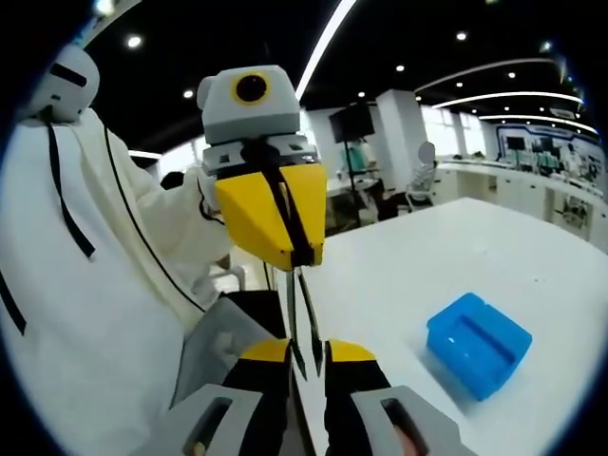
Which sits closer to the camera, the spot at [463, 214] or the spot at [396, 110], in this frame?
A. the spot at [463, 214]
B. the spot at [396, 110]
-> A. the spot at [463, 214]
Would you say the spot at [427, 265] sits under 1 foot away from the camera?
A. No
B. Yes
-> A. No
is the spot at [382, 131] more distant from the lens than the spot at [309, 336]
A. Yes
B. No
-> A. Yes
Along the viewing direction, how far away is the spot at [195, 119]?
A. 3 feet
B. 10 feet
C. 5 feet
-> B. 10 feet
